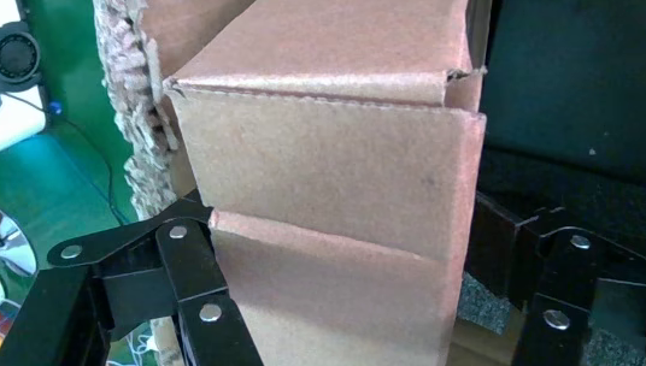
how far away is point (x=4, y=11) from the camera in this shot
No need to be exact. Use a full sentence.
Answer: The range from the camera to point (x=4, y=11) is 5 feet.
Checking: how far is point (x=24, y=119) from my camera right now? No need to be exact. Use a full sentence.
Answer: The picture puts point (x=24, y=119) at a depth of 5 feet.
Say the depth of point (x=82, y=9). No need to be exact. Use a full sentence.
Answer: Relative to the camera, point (x=82, y=9) sits at a depth of 5 feet.
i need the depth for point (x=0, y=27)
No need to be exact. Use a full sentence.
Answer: The depth of point (x=0, y=27) is 5 feet.
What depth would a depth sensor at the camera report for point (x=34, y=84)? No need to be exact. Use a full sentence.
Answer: Measured from the camera, point (x=34, y=84) is 5 feet away.
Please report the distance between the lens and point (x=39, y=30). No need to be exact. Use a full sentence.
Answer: Measured from the camera, point (x=39, y=30) is 5 feet away.
